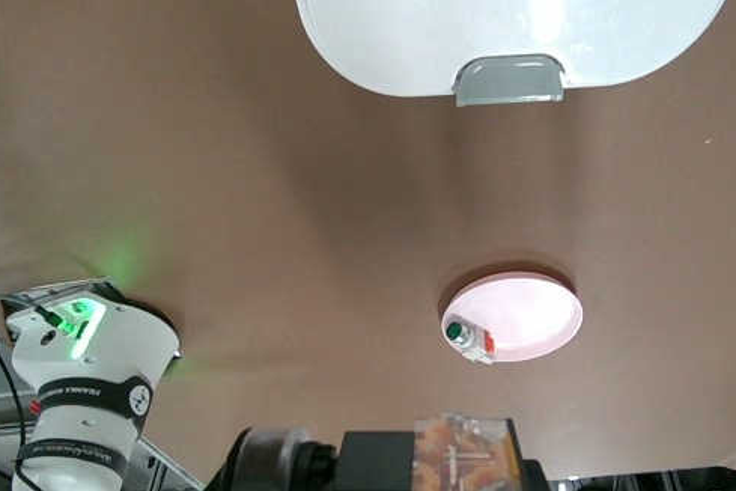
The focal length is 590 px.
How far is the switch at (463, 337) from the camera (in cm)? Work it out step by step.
True size ≈ 7.9 cm
Edge pixels: (445, 328), (494, 353)
Size in the image = sqrt((494 - 445)^2 + (353 - 328)^2) = 55 px
Depth = focal length * true size / size in the image = 590 * 7.9 / 55 = 84.7 cm
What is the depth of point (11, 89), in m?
0.52
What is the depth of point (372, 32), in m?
0.33
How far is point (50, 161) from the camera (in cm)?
58.4
